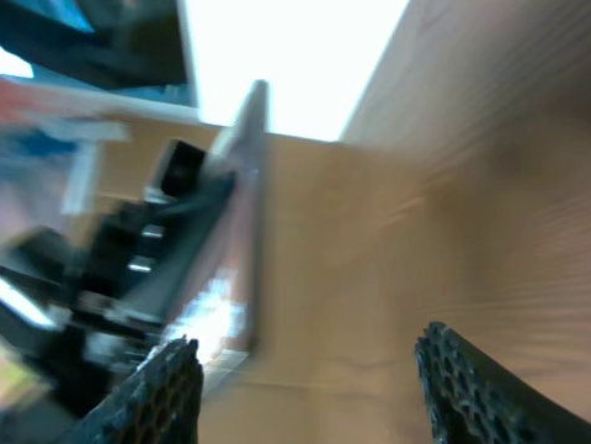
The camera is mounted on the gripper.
**Question:** Taking the spot at x=164, y=369 as the reference, how far behind it is the spot at x=64, y=211 in depth?
**Answer:** 86.0 cm.

**Question:** Which is further into the scene, the spot at x=70, y=159 or the spot at x=575, y=126?
**Answer:** The spot at x=70, y=159.

**Question:** Along the viewing direction, how far away is the spot at x=415, y=263?
**Answer:** 47.1 cm.

**Question:** Find the real distance, not the image one, between the spot at x=542, y=162 and the spot at x=64, y=211.
**Answer:** 98.2 cm.

**Question:** What's the camera's distance to the spot at x=83, y=305?
**Answer:** 19.7 cm.

**Question:** i need the depth for the spot at x=542, y=162
**Answer:** 28.2 cm.

